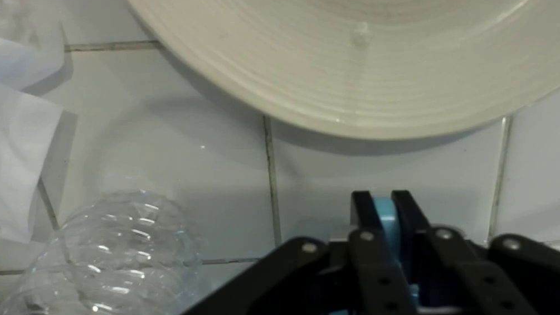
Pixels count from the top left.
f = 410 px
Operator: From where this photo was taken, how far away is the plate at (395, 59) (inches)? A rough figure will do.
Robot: Roughly 6 in.
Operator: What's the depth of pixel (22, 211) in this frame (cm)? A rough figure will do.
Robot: Roughly 19 cm.
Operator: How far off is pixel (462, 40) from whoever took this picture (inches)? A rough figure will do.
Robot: Roughly 6 in.
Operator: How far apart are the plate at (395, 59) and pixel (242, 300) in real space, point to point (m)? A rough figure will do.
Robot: Roughly 0.11 m.
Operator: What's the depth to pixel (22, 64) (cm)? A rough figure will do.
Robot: Roughly 17 cm.
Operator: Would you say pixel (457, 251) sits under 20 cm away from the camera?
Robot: Yes.
